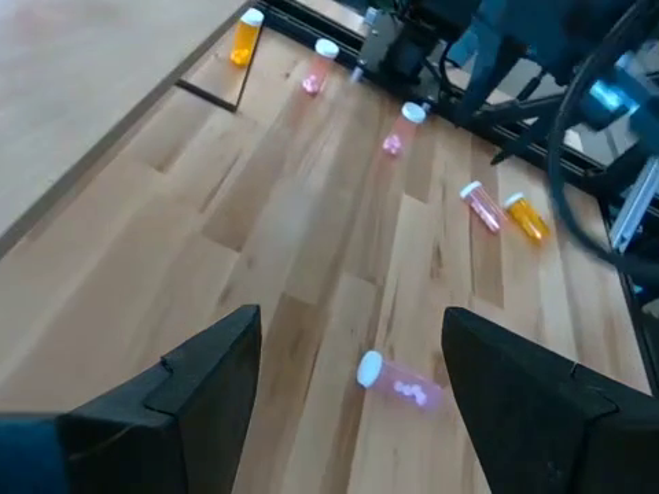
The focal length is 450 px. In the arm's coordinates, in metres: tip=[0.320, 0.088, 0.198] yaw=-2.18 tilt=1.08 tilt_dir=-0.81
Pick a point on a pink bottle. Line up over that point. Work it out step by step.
Pink bottle: at (382, 376)
Going straight down, the gripper lands: below the picture
Error right in the picture ≈ 0.120 m
Error up in the picture ≈ 0.094 m
Picture right, in the arm's axes = (cos(yaw), sin(yaw)) = (cos(-2.18), sin(-2.18)) = (-0.572, -0.820)
Picture up, in the arm's axes = (-sin(yaw), cos(yaw)) = (0.820, -0.572)
Move = error right × picture right + error up × picture up = 0.120 × (-0.572, -0.820) + 0.094 × (0.820, -0.572) = (0.008, -0.152) m
Goal = tip + move = (0.320, 0.088) + (0.008, -0.152) = (0.328, -0.064) m
Distance to move = √(0.008² + (-0.152)²) = 0.152 m
Already lined up (within 0.02 m)? 0.152 ≥ 0.02, so no
